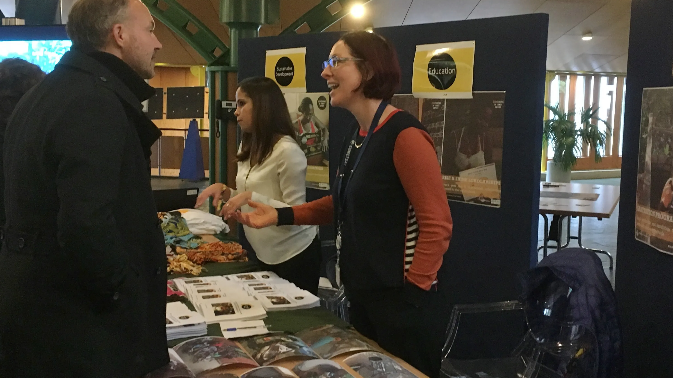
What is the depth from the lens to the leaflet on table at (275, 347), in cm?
156.7
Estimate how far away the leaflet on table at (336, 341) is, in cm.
165.5
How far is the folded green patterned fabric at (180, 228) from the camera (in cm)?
296.7
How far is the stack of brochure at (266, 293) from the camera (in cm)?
208.2
